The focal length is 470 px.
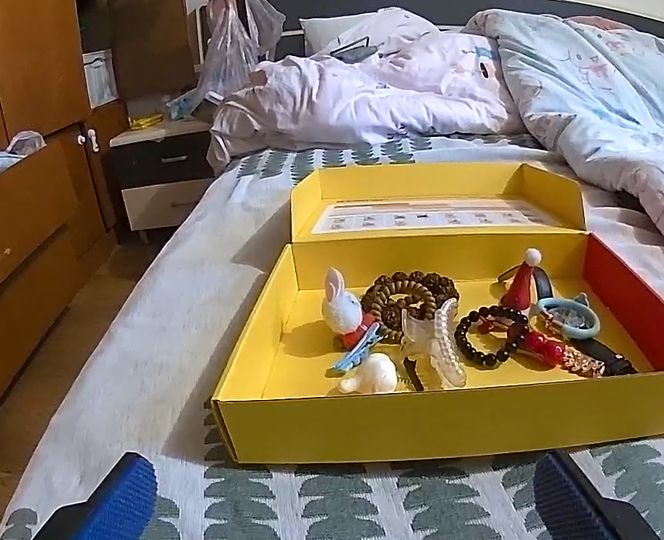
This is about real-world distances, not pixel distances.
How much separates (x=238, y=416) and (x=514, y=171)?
1.942 ft

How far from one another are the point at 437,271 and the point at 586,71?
0.965m

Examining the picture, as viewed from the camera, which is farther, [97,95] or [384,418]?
[97,95]

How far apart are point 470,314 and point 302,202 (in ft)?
0.850

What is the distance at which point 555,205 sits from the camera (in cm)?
54.8

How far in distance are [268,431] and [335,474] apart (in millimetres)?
54

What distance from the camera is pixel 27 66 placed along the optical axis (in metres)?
1.107

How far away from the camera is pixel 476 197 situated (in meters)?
0.670

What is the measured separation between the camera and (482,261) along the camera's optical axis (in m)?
0.479

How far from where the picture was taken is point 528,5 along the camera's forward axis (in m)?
1.535

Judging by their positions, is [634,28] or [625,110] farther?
[634,28]

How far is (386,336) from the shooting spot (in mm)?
393

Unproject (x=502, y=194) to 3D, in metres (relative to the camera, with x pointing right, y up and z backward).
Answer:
(0.260, 0.121, -0.696)

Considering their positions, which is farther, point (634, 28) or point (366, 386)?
point (634, 28)

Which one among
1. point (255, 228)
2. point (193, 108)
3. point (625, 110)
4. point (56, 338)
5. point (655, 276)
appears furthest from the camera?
point (193, 108)

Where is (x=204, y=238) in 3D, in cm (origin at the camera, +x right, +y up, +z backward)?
(-17.6, 4.6, -64.3)

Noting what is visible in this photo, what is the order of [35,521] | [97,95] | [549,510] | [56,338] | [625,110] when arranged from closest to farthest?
[549,510]
[35,521]
[625,110]
[56,338]
[97,95]

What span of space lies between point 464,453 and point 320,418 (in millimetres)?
92

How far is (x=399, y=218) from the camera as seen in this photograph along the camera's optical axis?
549 mm

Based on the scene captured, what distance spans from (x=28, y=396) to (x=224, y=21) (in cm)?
121.4

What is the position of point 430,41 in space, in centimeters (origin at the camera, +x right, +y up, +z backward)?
(26.3, 62.6, -116.9)

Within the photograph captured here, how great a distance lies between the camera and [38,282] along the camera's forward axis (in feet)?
3.401

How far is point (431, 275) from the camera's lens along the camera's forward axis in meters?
0.461
